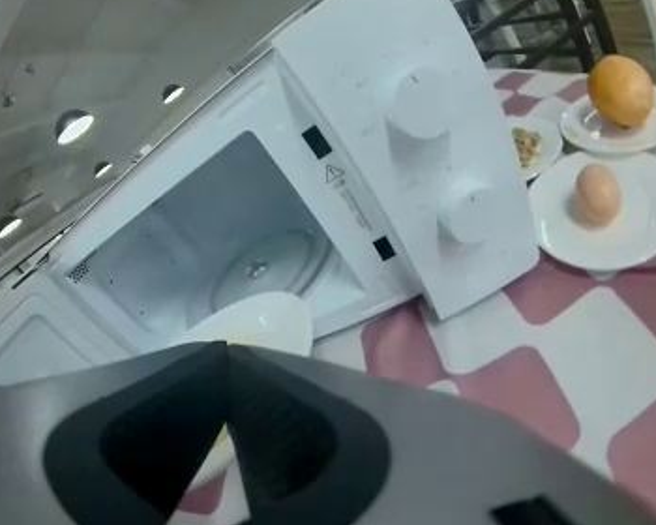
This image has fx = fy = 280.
larger camera distance pixel [334, 14] or pixel [2, 308]: Pixel [2, 308].
pixel [190, 287] depth estimate: 45 centimetres.
pixel [353, 12] to pixel [87, 336] dist: 38 centimetres.
depth reading for pixel [210, 291]: 41 centimetres.
dist pixel [334, 14] to pixel [210, 291]: 39 centimetres.
estimated depth of pixel [119, 314]: 29 centimetres.
estimated depth of pixel [353, 12]: 11 centimetres.
